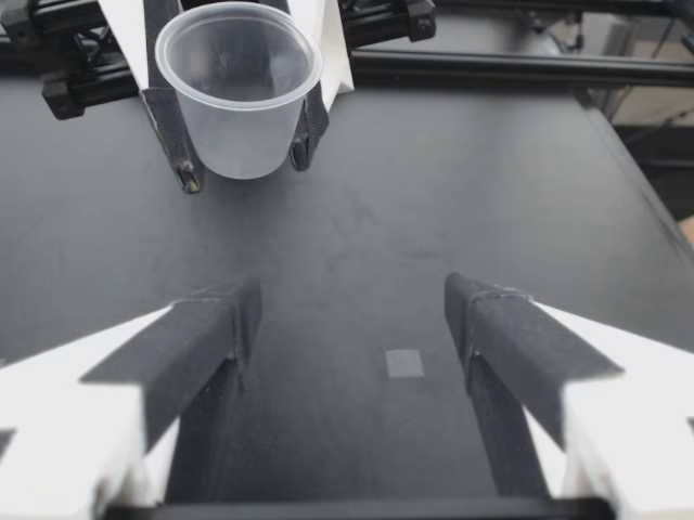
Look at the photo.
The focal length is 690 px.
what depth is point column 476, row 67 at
59.9 centimeters

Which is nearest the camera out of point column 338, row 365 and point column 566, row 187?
Point column 338, row 365

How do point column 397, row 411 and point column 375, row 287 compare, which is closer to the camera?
Point column 397, row 411

